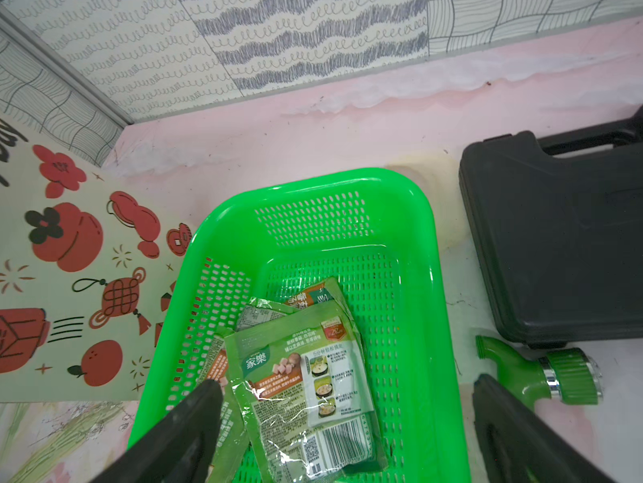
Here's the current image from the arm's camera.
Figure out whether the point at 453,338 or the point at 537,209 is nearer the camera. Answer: the point at 537,209
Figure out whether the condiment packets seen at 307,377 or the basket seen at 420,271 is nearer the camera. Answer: the basket
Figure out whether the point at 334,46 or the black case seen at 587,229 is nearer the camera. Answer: the black case seen at 587,229
